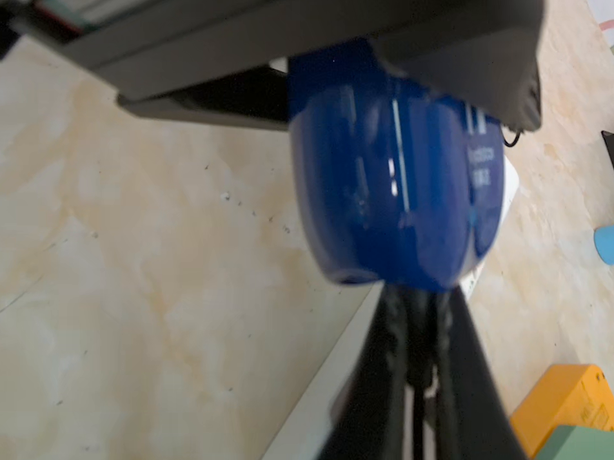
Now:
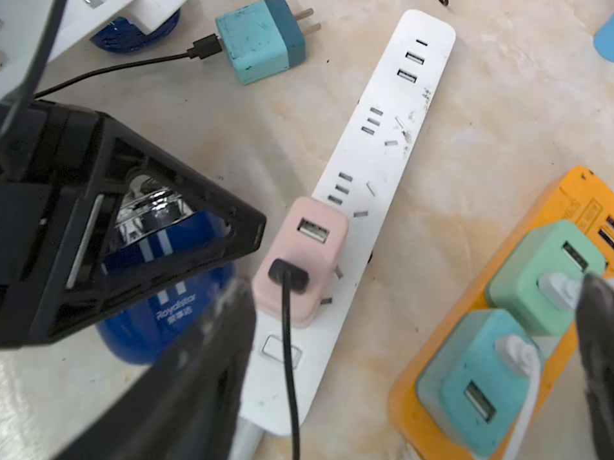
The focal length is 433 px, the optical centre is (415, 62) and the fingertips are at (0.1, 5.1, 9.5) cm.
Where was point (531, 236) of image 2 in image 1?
[583, 435]
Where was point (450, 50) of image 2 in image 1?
[511, 199]
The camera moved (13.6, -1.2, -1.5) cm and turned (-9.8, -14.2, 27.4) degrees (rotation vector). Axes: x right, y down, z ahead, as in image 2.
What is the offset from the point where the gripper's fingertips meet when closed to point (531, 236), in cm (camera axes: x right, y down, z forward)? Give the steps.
In image 1: (583, 435)
Lens distortion: small
Without the rotation = (583, 435) rotated by (9.8, 14.2, -27.4) degrees = (847, 231)
Disparity in x = 847 - 531 = 316 px
Pixels from centre = 847 - 415 = 432 px
Depth = (focal length · move right - pixels from centre · move ahead) / disparity = (433 · 13.6 - 432 · (-1.5)) / 316 = (5888.8 - (-648)) / 316 = 6536.8 / 316 = 20.7 cm
Right of the camera ≈ 5.6 cm
Down from the camera ≈ 7.8 cm
Offset = (right, down, depth) - fingertips = (5.6, 7.8, 20.7) - (0.1, 5.1, 9.5) = (5.5, 2.7, 11.2) cm
Between the fingers? no
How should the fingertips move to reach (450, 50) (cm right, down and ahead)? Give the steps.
In image 1: (511, 199)
Lens distortion: small
Without the rotation = (511, 199) rotated by (9.8, 14.2, -27.4) degrees = (665, 44)
Disparity in x = 665 - 450 = 215 px
Pixels from centre = 665 - 415 = 250 px
Depth = (focal length · move right - pixels from centre · move ahead) / disparity = (433 · 13.6 - 250 · (-1.5)) / 215 = (5888.8 - (-375)) / 215 = 6263.8 / 215 = 29.1 cm
Right of the camera = (x - centre x) · depth / focal length = (450 - 415) · 29.1 / 433 = 2.4 cm
Down from the camera = (y - centre y) · depth / focal length = (50 - 62) · 29.1 / 433 = -0.8 cm
Offset = (right, down, depth) - fingertips = (2.4, -0.8, 29.1) - (0.1, 5.1, 9.5) = (2.3, -5.9, 19.6) cm
Between the fingers? no
